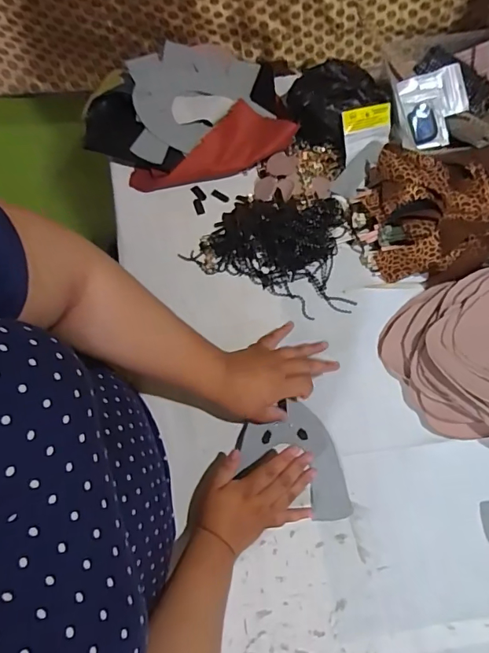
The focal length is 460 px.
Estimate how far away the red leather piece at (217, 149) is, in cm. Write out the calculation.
Edges: (140, 191), (273, 118)
True span ≈ 22.9 cm
Span in the image = √((273 - 140)² + (191 - 118)²) = 152 px
Depth = focal length × true span / span in the image = 460 × 22.9 / 152 = 69.3 cm
